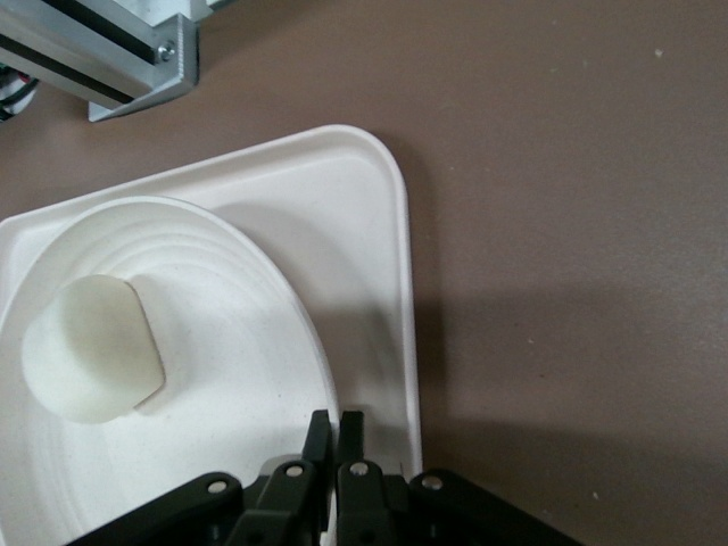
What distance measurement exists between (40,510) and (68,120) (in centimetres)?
23.2

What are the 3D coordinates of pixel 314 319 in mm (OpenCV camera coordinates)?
(-22, 18, 182)

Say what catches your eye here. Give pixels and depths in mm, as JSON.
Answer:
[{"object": "bun", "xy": [91, 347], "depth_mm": 188}, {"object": "tray", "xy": [369, 239], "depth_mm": 174}, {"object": "plate", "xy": [239, 340], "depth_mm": 193}]

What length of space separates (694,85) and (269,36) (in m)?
0.179

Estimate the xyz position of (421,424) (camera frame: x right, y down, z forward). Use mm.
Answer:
(20, 55, 161)

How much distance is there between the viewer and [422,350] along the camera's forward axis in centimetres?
16.4

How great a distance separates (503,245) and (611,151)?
0.148 feet

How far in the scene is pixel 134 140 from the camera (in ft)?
0.830

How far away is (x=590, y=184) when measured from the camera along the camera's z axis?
0.471 ft

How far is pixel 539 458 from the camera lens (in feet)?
0.467

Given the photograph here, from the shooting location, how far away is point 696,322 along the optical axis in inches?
5.00

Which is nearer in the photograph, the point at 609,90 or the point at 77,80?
the point at 609,90

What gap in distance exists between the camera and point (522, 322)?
0.487 ft

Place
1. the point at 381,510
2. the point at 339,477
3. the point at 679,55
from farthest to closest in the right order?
the point at 679,55
the point at 339,477
the point at 381,510

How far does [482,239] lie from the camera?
15.8 cm

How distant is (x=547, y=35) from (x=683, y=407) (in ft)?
0.425

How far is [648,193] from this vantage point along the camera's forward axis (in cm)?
13.6

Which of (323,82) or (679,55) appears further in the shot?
(323,82)
